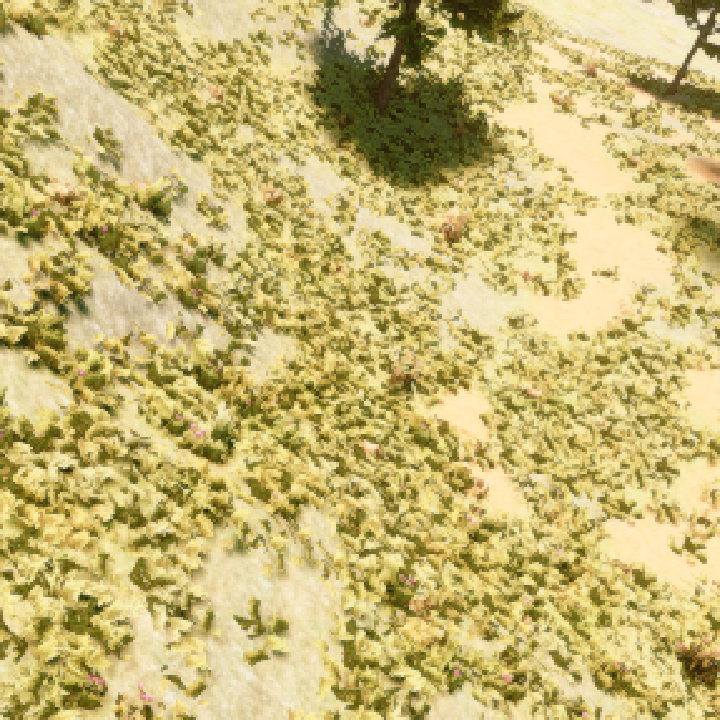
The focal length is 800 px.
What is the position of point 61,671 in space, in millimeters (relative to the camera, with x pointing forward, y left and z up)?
(5603, 2269, -2358)

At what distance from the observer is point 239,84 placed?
67.4ft

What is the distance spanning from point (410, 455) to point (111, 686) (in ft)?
28.7

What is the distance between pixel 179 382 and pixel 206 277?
3.47 m

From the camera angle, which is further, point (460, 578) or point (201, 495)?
point (460, 578)

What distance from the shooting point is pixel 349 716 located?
7.43 m

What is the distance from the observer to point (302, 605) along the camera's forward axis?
326 inches

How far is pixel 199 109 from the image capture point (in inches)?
688

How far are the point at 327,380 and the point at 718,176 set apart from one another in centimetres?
1595

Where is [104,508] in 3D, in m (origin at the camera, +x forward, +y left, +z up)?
(7.24, 2.41, -1.40)

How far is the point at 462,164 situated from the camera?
77.0 feet

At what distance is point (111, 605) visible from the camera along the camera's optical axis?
6.31m

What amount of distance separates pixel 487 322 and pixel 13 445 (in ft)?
43.5

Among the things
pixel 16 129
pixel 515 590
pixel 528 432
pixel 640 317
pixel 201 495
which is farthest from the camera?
pixel 640 317

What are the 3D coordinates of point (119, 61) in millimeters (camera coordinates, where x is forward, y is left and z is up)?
(16024, 4562, 5391)

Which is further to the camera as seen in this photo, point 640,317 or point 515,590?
point 640,317

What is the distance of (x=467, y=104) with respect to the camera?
25.6m

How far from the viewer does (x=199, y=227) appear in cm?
1443

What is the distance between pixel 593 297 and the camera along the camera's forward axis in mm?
20195

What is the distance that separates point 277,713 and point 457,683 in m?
2.87

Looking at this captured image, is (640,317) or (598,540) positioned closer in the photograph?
(598,540)

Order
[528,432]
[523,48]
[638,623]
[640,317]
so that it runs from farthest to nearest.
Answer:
[523,48] → [640,317] → [528,432] → [638,623]

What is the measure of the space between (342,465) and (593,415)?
796cm
